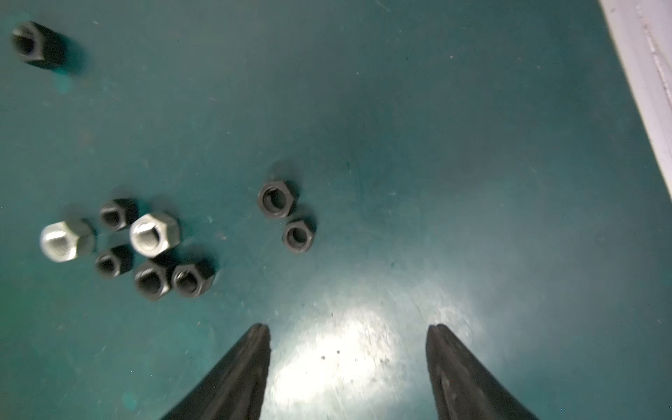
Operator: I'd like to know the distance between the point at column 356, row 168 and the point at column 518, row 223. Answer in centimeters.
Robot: 10.2
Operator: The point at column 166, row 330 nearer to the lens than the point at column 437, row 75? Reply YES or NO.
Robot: NO
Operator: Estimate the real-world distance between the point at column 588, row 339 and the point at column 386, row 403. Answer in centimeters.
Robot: 13.2
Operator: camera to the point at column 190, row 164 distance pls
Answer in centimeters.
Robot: 15.5
